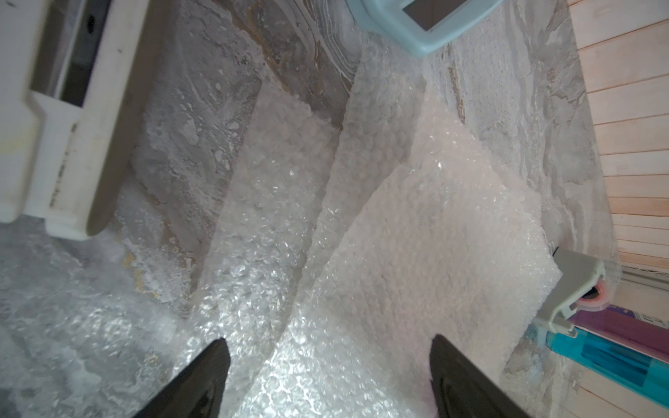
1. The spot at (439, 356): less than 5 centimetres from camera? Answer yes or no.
No.
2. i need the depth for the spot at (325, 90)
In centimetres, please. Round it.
Around 14 centimetres.
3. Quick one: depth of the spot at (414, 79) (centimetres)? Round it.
That's 18 centimetres.
